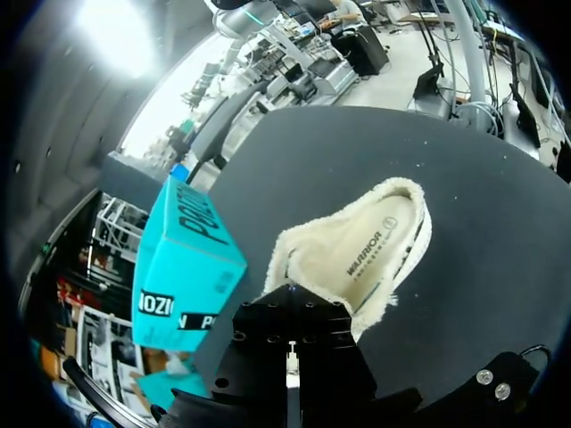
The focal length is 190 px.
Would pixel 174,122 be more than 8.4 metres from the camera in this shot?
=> Nope
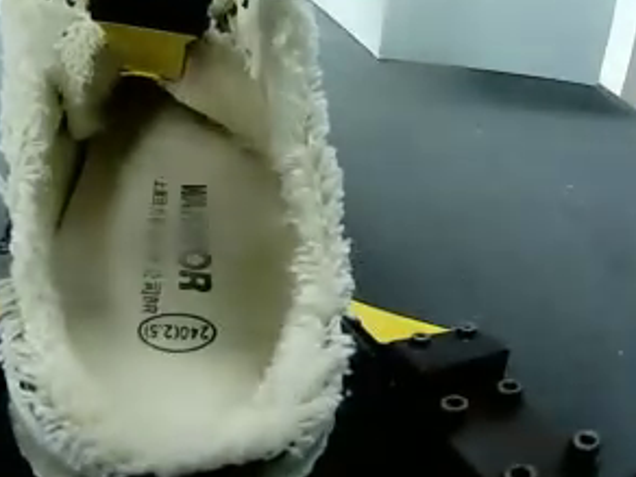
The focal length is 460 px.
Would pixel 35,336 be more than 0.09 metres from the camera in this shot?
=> Nope
